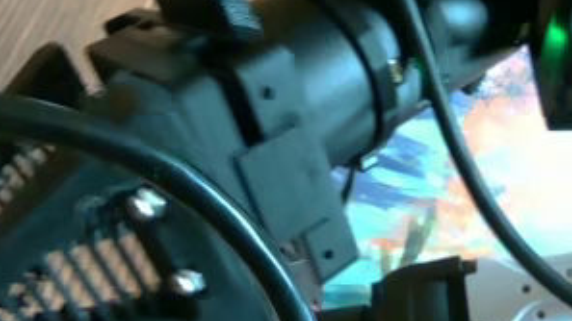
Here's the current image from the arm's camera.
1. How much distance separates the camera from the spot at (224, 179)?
13.6cm
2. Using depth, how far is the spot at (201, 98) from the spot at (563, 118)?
11.7cm
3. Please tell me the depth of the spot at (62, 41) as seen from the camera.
34.9cm
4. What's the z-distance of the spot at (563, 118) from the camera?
18.8cm
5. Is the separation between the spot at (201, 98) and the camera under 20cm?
yes
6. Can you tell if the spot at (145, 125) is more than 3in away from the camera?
yes
